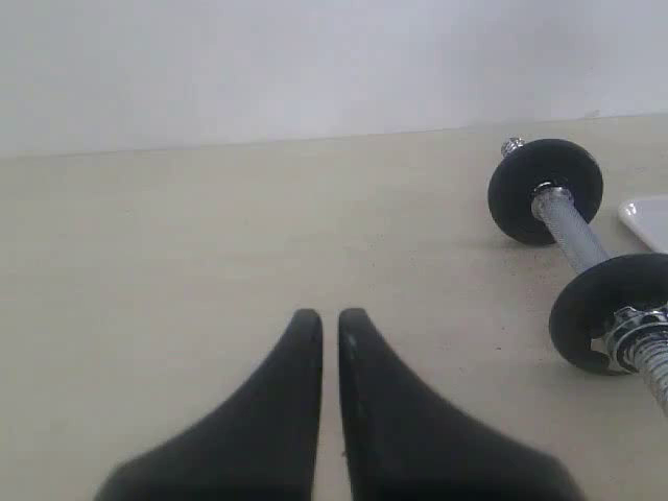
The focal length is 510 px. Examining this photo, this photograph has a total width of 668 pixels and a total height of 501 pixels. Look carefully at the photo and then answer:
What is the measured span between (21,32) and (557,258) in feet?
2.079

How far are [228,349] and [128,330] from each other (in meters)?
0.085

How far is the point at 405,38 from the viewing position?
61.5 cm

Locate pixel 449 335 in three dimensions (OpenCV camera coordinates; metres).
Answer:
(0.085, 0.078, 0.372)

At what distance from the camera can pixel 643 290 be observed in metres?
0.293

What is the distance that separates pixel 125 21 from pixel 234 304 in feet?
1.273

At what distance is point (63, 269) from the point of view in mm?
473

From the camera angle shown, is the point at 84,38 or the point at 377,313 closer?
the point at 377,313

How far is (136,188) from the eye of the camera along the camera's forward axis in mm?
602

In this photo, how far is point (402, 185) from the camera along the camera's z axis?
0.568m

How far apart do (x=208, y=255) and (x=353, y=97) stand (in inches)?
11.82

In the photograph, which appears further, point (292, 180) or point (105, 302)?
point (292, 180)

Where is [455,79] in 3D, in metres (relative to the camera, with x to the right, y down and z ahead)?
(0.154, -0.185, 0.645)

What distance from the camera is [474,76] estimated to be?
0.643 metres

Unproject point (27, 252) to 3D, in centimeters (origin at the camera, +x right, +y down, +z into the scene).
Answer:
(-29.4, 2.4, 50.2)

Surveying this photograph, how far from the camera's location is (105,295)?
43.6cm

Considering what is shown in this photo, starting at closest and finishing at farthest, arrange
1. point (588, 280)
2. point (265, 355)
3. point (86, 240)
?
point (588, 280), point (265, 355), point (86, 240)

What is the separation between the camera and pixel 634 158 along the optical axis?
0.581 m

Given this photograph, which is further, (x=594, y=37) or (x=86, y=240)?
(x=594, y=37)

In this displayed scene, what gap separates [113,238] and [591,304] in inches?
16.73

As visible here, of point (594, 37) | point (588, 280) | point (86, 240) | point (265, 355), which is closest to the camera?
point (588, 280)

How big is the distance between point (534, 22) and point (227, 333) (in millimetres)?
497

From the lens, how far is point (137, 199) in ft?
1.901
